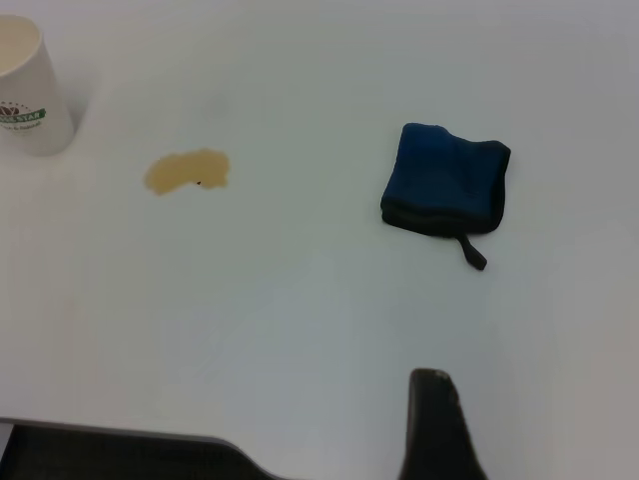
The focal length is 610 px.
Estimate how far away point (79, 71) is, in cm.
68.7
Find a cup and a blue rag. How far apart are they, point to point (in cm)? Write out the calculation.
Cup: at (34, 114), depth ~ 57.0 cm
Blue rag: at (446, 189), depth ~ 54.3 cm
Offset across the image ~ 38.5 cm
Depth offset = 57.0 - 54.3 = 2.7 cm
Straight-line distance = sqrt(offset across the image**2 + depth offset**2) = sqrt(38.5**2 + 2.7**2) = 38.6 cm
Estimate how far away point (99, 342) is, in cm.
50.5
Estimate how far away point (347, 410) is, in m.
0.462
